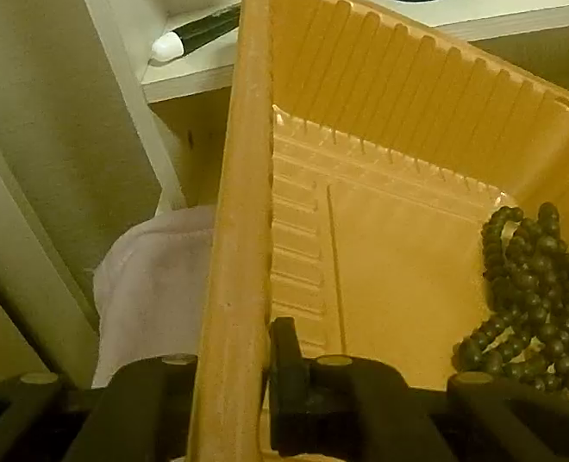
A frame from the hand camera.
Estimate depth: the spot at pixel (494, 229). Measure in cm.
It's 30.5 cm away.

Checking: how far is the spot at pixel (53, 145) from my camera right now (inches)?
19.1 in or so.

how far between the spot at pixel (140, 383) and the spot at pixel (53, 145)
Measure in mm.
Close to 434 mm.

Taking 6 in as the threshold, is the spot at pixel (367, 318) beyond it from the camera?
Yep

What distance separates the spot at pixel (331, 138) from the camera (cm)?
Somewhere near 31.0 cm.

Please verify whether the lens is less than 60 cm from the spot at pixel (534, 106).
Yep

